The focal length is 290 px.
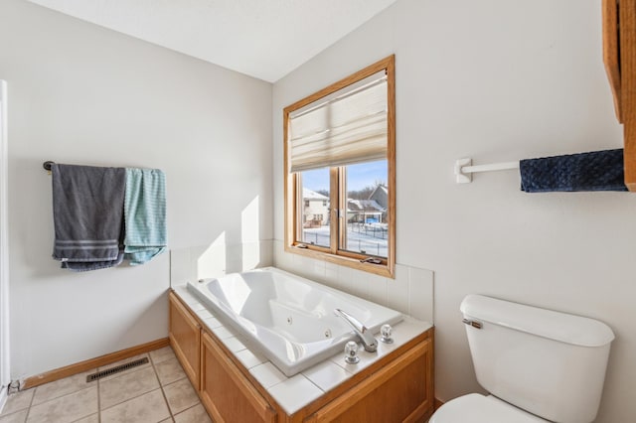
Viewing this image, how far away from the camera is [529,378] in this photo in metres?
1.18

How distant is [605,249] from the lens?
1135 millimetres

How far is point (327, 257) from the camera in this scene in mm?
2357

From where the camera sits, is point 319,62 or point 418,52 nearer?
point 418,52

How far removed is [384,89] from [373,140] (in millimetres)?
337

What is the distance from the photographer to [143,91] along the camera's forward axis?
2248mm

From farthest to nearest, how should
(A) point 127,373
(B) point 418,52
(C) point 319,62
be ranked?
(C) point 319,62 → (A) point 127,373 → (B) point 418,52

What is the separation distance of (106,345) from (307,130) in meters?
2.31

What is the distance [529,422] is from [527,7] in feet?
5.71

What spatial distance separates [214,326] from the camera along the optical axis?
1.67 meters

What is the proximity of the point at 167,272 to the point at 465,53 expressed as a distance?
258 centimetres

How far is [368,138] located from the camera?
2.03 meters

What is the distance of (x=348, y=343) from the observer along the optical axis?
1361 millimetres

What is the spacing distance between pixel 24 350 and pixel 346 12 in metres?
3.06

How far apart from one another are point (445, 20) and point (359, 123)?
770 mm

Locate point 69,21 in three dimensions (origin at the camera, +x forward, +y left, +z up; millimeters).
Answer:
(1961, 1698, 1298)

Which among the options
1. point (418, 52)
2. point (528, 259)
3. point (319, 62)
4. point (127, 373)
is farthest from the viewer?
point (319, 62)

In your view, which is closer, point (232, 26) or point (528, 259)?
point (528, 259)

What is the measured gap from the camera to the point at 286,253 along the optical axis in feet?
9.30

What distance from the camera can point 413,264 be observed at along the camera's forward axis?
5.80ft

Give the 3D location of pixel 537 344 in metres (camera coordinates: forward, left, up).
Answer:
(1.17, -0.89, -0.54)

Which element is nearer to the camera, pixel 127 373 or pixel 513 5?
pixel 513 5

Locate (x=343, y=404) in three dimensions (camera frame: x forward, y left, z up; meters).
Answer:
(1.15, -0.10, -0.77)
